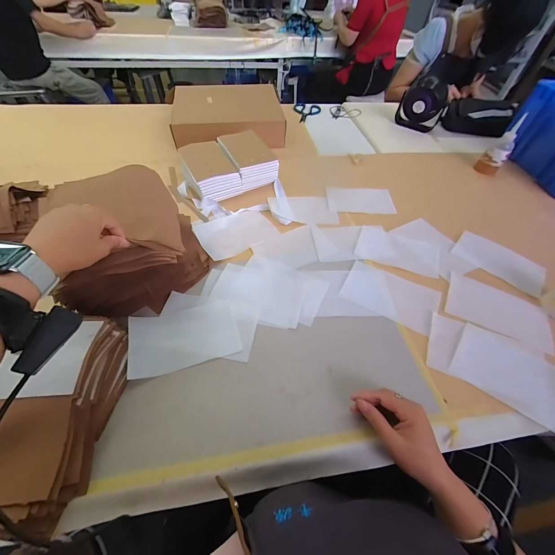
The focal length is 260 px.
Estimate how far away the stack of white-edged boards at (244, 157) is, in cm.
73.7
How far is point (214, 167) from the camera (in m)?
0.67
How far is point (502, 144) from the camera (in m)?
0.75
